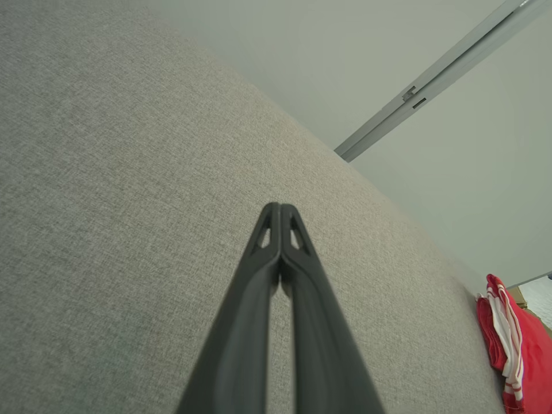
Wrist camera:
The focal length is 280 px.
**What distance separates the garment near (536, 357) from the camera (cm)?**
37.5 cm, roughly.

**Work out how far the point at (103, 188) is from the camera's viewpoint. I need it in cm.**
Maybe 15.8 cm.

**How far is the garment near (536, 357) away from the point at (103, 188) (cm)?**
Roughly 54.7 cm.

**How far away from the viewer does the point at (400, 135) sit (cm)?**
Somewhere near 72.9 cm.

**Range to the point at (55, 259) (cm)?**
Somewhere near 12.8 cm.

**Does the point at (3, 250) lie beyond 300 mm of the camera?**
No.

